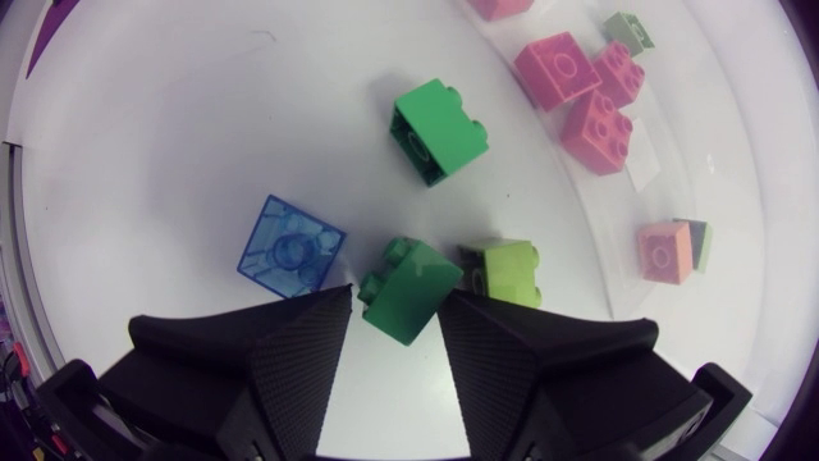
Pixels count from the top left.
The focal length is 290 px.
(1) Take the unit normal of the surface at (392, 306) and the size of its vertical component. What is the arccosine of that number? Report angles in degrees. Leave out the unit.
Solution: 3
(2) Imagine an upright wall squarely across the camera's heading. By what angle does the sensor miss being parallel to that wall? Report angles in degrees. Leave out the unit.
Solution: 83
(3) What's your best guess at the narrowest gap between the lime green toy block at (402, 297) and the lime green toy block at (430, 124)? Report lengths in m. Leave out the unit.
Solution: 0.02
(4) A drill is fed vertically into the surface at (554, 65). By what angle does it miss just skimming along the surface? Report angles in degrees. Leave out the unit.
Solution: 89
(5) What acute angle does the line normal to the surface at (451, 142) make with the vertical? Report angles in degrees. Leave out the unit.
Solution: 0
